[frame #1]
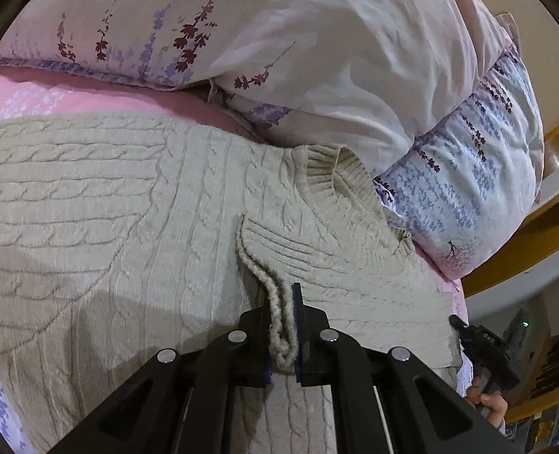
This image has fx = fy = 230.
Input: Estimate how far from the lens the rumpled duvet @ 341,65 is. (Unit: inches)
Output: 4.5in
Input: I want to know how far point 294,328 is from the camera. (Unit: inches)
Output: 3.3in
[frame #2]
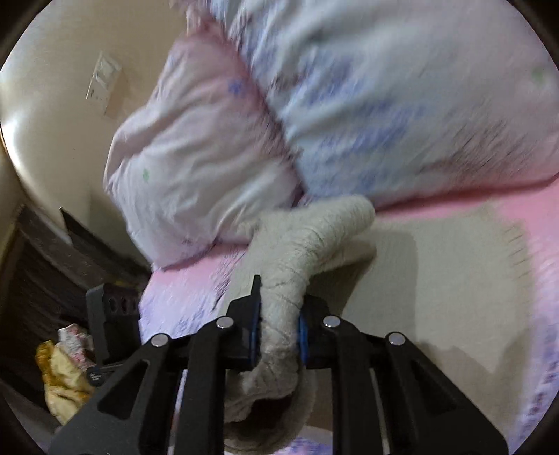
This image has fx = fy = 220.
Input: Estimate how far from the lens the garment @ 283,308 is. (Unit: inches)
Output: 3.4in
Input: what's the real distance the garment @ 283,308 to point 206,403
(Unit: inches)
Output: 2.1in
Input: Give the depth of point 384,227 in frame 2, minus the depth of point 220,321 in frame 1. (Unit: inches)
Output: 4.6in
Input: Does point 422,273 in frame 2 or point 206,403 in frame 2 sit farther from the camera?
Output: Point 422,273 in frame 2
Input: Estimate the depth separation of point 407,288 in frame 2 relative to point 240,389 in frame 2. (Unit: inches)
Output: 3.7in
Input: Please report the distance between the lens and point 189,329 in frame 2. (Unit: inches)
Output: 13.2in
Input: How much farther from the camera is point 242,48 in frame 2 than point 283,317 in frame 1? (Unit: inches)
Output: 3.8in
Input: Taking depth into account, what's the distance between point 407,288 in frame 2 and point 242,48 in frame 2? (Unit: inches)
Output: 12.3in
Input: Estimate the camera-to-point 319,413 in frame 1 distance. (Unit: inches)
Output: 3.9in
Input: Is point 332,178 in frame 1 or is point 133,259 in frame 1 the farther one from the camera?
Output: Point 332,178 in frame 1
